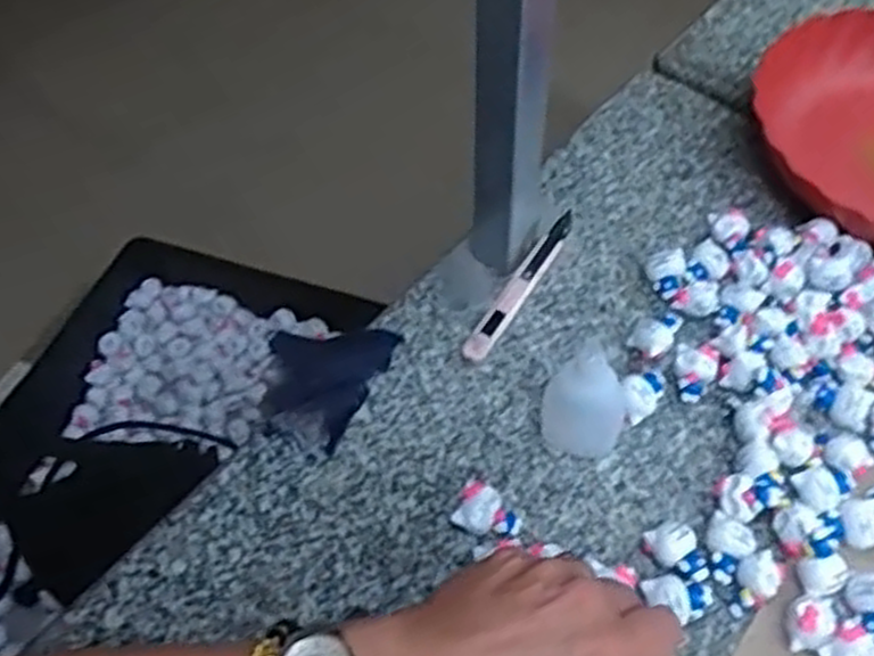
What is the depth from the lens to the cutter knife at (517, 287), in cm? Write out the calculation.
Edges: (571, 212), (467, 361)
Physical size parallel to the image plane ~ 11.8 cm
Size in the image = sqrt((571 - 467)**2 + (361 - 212)**2) = 182 px
Focal length ~ 880 px
Depth = focal length * physical size / size in the image = 880 * 11.8 / 182 = 57.1 cm
